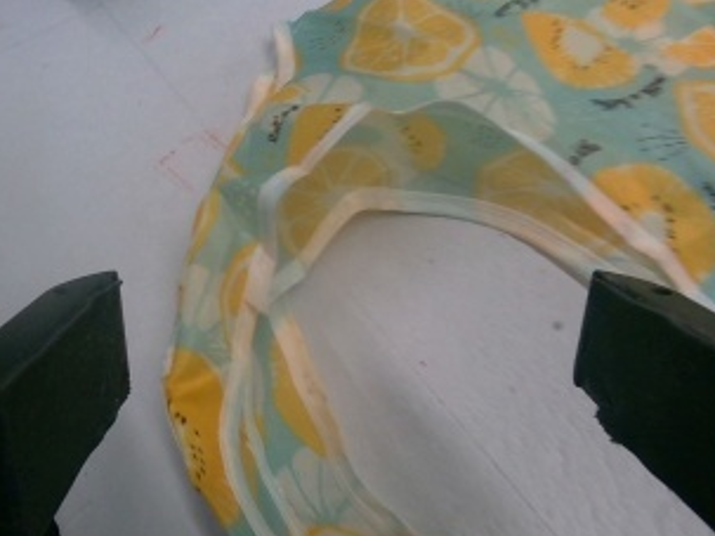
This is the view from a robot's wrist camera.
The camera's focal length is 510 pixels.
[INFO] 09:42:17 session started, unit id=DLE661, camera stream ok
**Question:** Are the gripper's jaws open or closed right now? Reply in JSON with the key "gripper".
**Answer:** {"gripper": "open"}

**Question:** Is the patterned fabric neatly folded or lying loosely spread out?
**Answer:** It is lying loosely spread out on the white surface.

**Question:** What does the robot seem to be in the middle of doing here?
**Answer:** It seems to be reaching toward a piece of cloth to handle it.

**Question:** How much distance separates the camera from the point at (621, 369)?
**Answer:** About 9.2 centimeters

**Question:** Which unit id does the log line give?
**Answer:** The log line gives the unit id as DLE661.

**Question:** Check if the point at (246, 312) is closer to camera than the fruit-print garment at (466, 133). (Y/N)
**Answer:** Y

